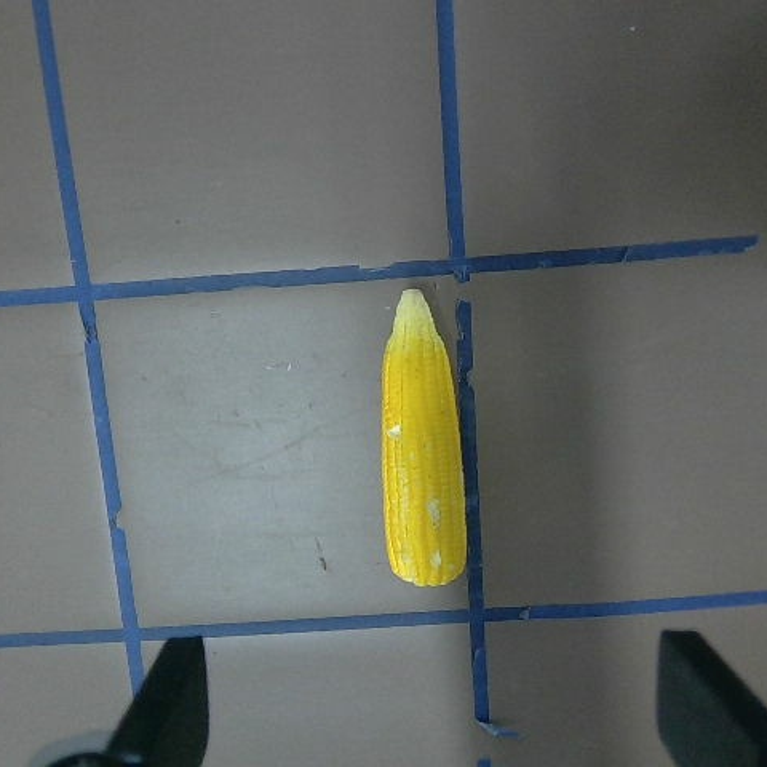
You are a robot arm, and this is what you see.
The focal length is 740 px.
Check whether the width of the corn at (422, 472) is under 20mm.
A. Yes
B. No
B
